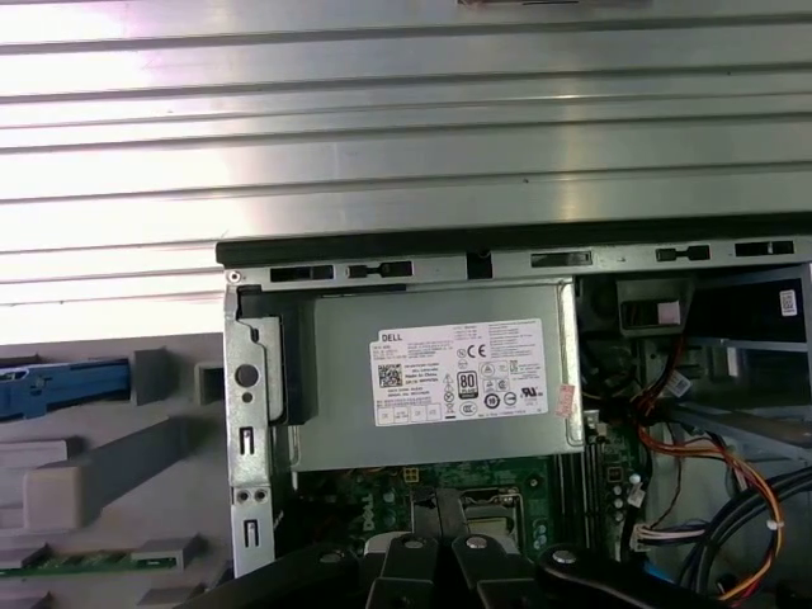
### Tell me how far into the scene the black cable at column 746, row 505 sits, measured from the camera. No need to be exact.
about 30 cm

